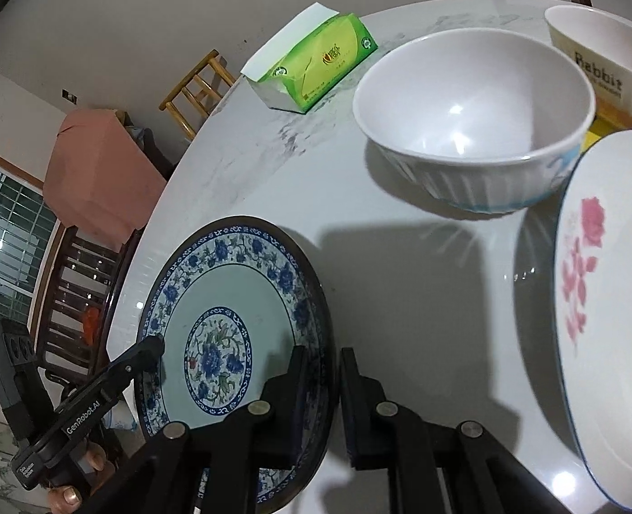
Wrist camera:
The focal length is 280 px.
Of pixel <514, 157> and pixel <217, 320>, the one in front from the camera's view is pixel <514, 157>.
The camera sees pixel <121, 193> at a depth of 163 cm.
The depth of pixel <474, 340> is 10 cm.
